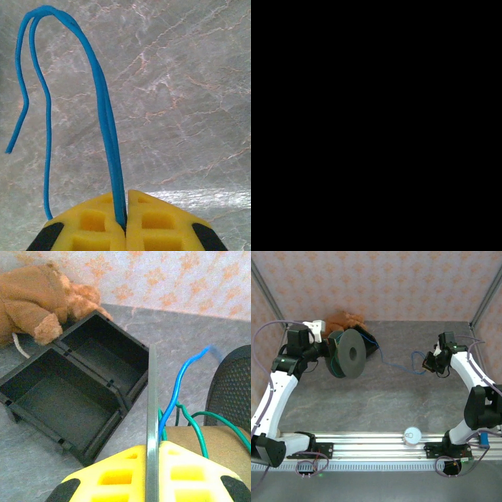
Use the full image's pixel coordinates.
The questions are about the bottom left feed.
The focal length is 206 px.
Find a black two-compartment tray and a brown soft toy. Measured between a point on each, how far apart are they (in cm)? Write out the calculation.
Black two-compartment tray: pixel (119, 408), depth ≈ 37.3 cm
Brown soft toy: pixel (31, 298), depth ≈ 34.3 cm
Gap in the image plane ≈ 23.8 cm
Depth gap = 37.3 − 34.3 = 3.0 cm
Total distance = √(gap in the image plane² + depth gap²) = √(23.8² + 3.0²) = 24.0 cm
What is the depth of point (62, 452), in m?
0.344
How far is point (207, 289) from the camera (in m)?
0.617
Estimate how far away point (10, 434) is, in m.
0.327
